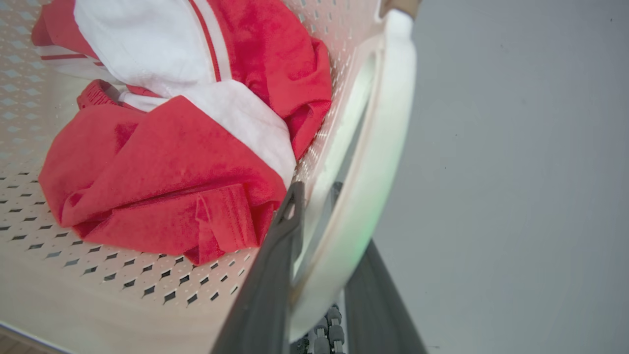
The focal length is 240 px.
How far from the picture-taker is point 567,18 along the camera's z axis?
404 mm

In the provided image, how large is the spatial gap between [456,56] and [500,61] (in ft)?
0.270

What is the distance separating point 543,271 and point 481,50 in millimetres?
371

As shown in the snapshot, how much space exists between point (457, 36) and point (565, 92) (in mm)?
225

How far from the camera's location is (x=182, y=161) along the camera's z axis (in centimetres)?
15.3

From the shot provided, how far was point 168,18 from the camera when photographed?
0.171 m

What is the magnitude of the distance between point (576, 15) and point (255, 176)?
63.9cm

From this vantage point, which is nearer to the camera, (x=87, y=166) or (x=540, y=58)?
(x=87, y=166)

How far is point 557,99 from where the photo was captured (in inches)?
16.33

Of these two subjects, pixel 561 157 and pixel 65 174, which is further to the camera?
pixel 561 157

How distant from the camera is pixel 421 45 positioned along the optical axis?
15.96 inches

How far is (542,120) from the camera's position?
41.5 centimetres

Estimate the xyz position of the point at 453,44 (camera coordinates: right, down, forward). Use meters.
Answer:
(0.242, -0.224, 0.409)

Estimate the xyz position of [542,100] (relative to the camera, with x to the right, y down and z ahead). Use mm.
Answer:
(408, -132, 414)

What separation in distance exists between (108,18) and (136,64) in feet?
0.126

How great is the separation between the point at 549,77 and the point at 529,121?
3.50 inches

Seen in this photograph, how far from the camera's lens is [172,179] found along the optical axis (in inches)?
5.98

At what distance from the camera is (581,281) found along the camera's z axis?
0.343 meters

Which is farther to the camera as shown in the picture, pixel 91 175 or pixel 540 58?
pixel 540 58

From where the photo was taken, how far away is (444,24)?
0.407 metres

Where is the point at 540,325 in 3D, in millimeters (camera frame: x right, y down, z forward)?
(345, 229, 347)
